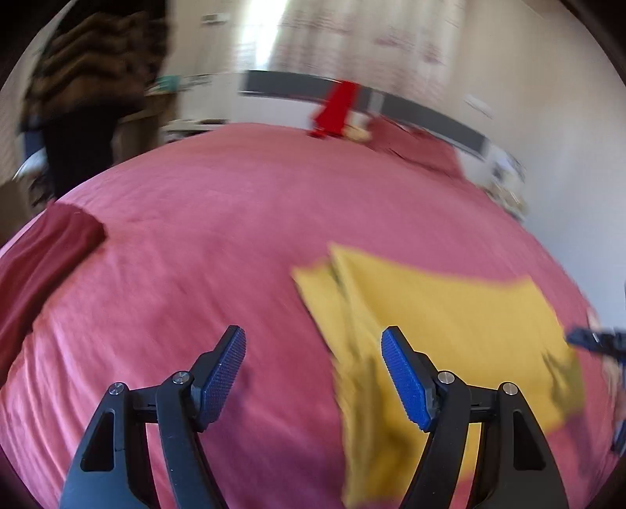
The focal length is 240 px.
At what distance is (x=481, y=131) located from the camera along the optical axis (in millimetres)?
1380

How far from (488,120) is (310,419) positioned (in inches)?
88.30

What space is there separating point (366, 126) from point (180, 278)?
1.540m

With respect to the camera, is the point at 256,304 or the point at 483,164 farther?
the point at 483,164

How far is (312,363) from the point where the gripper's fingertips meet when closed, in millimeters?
46

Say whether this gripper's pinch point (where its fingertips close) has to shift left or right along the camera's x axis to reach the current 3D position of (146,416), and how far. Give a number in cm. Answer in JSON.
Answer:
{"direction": "left", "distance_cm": 5.4}

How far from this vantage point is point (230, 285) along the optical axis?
0.672 feet

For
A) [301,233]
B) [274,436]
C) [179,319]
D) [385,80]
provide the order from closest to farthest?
[274,436] < [179,319] < [301,233] < [385,80]

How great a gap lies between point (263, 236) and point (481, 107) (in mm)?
2092

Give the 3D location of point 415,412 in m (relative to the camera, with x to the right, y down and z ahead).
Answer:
(0.034, 0.050, 0.065)

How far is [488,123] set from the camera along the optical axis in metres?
1.326

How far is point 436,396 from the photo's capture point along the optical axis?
0.205 feet

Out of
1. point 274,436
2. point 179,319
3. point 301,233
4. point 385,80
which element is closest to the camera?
point 274,436

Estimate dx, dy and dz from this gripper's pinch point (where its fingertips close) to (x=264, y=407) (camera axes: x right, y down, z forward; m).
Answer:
(-0.030, 0.053, -0.005)

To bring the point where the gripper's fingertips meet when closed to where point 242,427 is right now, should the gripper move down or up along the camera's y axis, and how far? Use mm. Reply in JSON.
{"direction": "down", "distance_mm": 60}

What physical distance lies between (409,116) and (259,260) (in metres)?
1.695

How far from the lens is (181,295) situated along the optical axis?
0.181 metres

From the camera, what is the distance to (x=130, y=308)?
0.155 meters

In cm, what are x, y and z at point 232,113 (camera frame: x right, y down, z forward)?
(-55.2, -102.1, 135.5)

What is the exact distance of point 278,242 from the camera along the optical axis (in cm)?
27.9

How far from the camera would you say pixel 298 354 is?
0.163m

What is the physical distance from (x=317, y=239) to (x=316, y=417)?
0.215 m

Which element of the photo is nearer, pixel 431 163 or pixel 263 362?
pixel 263 362

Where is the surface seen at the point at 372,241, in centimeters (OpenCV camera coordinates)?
(8.4, -3.0, 33.4)

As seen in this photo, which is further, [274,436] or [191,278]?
[191,278]

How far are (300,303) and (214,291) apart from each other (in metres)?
0.076

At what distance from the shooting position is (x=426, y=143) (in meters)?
1.334
